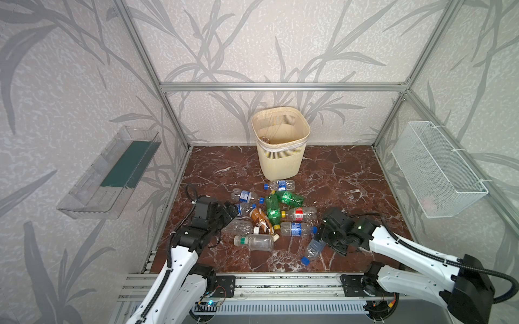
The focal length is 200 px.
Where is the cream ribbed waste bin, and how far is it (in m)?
(282, 134), 1.105 m
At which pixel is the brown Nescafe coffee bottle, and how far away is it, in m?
(258, 214), 0.883 m
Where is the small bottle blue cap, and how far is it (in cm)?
(278, 185), 101.0 cm
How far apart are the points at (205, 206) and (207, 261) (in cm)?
37.1
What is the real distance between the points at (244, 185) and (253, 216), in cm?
21.6
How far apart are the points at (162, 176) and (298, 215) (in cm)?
71.9
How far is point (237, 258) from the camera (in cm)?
82.0
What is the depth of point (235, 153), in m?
1.207
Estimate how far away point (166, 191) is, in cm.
106.9
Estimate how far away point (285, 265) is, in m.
0.803
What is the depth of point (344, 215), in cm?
63.7
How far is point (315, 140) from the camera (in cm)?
127.3
